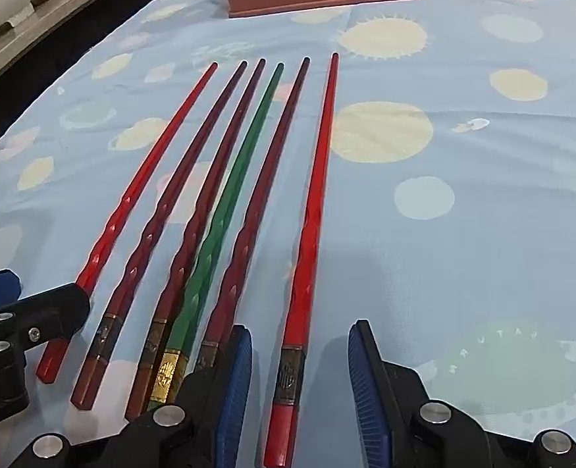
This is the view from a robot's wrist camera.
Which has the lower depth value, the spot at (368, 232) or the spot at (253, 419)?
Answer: The spot at (253, 419), by the look of it.
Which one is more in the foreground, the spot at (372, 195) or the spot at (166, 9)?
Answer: Should be the spot at (372, 195).
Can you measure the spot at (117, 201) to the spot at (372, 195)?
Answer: I'd say 132 millimetres.
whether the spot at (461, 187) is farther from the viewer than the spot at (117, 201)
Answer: no
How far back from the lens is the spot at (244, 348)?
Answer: Estimated at 111 millimetres.
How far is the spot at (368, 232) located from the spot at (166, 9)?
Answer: About 449 millimetres.
